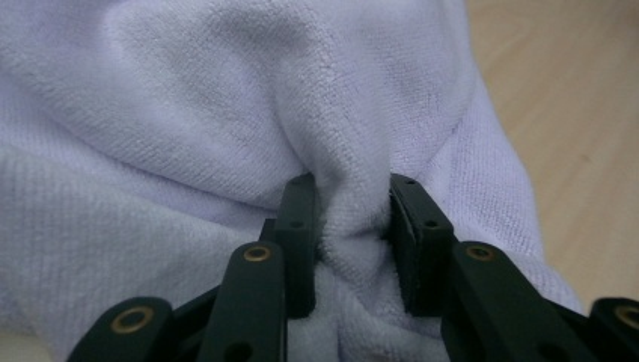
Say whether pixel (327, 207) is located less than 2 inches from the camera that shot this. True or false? False.
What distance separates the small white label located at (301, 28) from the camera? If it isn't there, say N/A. N/A
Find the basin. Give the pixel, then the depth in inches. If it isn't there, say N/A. N/A
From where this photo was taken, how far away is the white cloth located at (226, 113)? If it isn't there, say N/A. 3.9 inches.
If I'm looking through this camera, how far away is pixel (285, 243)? 2.9 inches.
